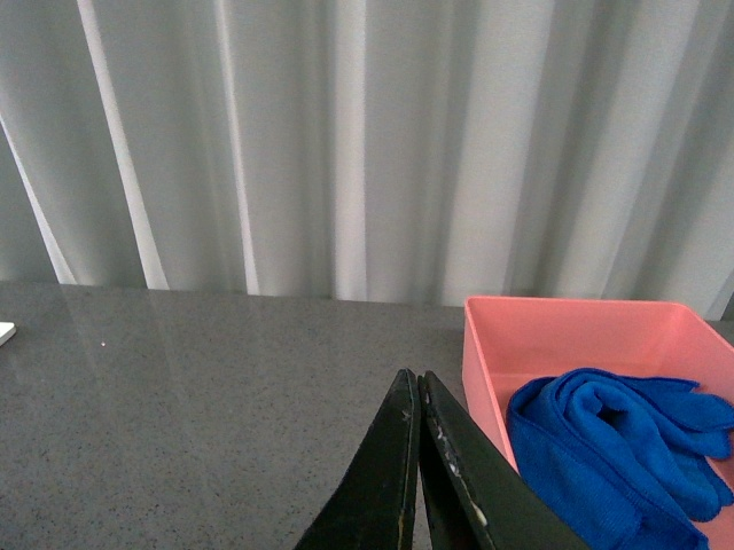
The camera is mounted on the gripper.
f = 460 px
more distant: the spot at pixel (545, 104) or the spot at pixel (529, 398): the spot at pixel (545, 104)
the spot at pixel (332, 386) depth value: 51.9 centimetres
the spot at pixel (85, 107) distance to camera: 60.5 centimetres
